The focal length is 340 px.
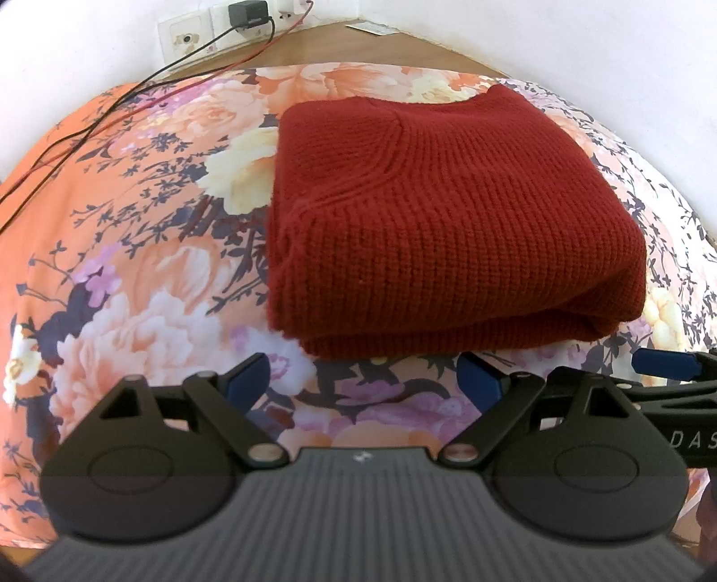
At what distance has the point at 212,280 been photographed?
0.202 m

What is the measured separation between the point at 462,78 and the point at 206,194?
14.92 inches

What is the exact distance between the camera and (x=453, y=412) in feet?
0.548

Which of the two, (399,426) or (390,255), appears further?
(399,426)

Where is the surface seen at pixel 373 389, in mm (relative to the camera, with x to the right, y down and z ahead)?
(5, 61, 173)

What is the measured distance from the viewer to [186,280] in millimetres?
200

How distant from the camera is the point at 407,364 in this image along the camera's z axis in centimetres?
18.2

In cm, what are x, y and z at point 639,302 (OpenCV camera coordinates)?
(15.7, 1.5, 14.3)

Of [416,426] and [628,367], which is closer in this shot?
[416,426]

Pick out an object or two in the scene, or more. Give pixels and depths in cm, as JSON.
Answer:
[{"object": "floral cloth", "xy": [134, 250], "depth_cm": 20.9}, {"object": "dark red knitted sweater", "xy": [448, 215], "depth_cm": 14.3}, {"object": "black charger", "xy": [249, 14], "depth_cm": 36.0}]

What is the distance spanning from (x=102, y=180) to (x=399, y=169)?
0.303 meters

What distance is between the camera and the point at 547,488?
4.5 cm

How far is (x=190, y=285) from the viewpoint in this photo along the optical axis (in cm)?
19.8

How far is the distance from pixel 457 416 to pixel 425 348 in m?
0.043

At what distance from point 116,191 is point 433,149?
284mm

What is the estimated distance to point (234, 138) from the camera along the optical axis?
0.947ft

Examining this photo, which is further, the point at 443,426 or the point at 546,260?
the point at 443,426

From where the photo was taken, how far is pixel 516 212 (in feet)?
0.477
